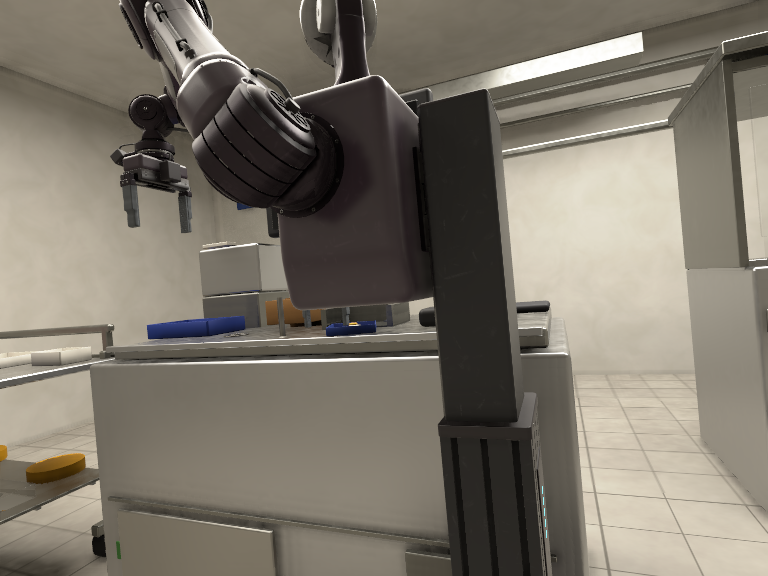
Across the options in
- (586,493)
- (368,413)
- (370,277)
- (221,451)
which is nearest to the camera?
(370,277)

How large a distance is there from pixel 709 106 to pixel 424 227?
2199mm

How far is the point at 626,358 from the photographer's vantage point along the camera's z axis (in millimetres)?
4476

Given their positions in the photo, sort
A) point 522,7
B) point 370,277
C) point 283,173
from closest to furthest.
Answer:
1. point 283,173
2. point 370,277
3. point 522,7

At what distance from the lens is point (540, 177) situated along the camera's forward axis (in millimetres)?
4718

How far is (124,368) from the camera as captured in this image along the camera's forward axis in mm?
1460

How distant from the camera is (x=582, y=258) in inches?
180.88

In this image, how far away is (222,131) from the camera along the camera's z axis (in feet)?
1.379

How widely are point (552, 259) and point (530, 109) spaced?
64.25 inches

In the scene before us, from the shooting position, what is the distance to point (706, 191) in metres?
2.180

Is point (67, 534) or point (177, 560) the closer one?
point (177, 560)

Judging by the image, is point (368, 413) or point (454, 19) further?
point (454, 19)

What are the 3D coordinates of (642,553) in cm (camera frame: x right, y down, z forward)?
(98.7, 101.4, 167.9)

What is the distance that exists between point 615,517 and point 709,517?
0.375 m

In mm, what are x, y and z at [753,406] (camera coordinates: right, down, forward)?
(1590, 510, 1892)

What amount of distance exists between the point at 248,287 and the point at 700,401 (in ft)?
8.800

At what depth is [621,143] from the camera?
14.532ft

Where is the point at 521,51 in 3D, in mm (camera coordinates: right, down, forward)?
(1418, -2440, 4537)

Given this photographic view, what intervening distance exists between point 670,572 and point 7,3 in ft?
16.854

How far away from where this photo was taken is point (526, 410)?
0.577 m

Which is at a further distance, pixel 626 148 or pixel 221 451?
pixel 626 148

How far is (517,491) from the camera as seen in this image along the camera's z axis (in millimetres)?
525

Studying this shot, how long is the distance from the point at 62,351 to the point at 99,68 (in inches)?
139.05
